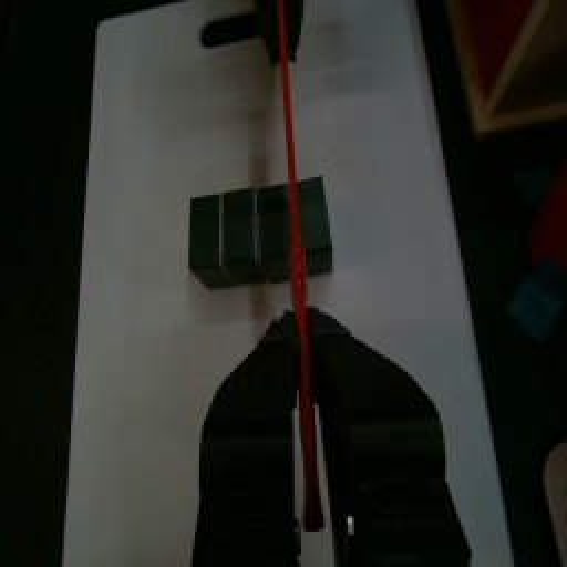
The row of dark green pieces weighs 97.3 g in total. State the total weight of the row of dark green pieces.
97.3 g
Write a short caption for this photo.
Red tool above green blocks on a white board
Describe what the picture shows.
Black gripper jaws hold a long, thin red object over a row of dark green block-like pieces on a white board with a handle slot, against a dark surface.
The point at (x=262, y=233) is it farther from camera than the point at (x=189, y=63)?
no
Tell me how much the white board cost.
The photo doesn't show what the white board cost, so I can't tell.
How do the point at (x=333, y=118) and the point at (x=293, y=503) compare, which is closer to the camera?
the point at (x=293, y=503)
